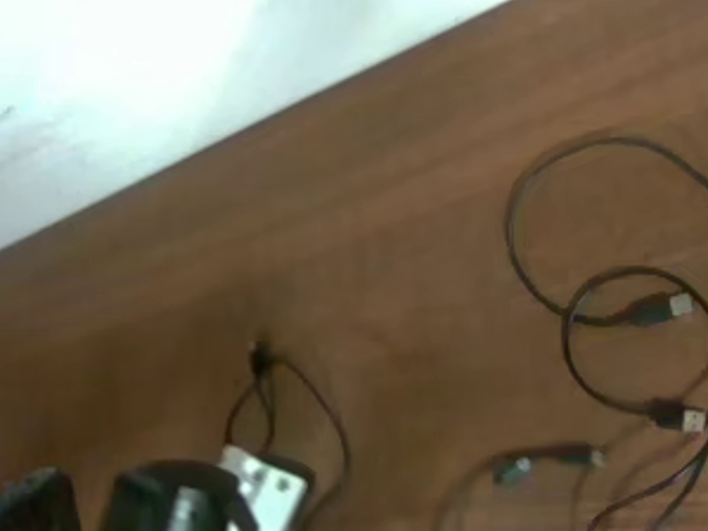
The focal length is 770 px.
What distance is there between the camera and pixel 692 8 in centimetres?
50.7

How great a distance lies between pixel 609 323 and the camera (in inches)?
20.07

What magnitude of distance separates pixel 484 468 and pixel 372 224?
0.222 metres

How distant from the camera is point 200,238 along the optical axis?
0.790 meters

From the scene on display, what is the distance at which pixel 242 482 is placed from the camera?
0.540 m

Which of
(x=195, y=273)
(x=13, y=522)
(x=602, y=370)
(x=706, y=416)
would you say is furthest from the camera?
(x=195, y=273)

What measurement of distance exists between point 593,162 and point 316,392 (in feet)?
0.980

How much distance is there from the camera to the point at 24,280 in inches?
38.43

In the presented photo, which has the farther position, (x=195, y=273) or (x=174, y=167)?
(x=174, y=167)

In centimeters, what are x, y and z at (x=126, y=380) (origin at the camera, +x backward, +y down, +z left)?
(-82.3, 11.6, 22.8)

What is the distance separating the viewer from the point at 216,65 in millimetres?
669

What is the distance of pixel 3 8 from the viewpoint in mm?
573

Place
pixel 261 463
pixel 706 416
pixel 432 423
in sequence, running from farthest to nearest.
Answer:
1. pixel 432 423
2. pixel 261 463
3. pixel 706 416

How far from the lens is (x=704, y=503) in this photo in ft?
1.487

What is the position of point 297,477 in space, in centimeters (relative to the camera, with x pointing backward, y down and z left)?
(-53.3, 14.3, 3.6)

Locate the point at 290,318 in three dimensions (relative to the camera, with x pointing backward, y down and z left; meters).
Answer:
(-0.695, 0.047, 0.054)

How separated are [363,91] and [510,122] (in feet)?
0.517

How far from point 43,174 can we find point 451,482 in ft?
1.768

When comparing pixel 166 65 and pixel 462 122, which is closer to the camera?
pixel 462 122

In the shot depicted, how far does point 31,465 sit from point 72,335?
14.8 cm

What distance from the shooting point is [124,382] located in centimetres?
82.4

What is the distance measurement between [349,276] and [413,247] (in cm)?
6.7

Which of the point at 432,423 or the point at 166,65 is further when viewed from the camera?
the point at 166,65
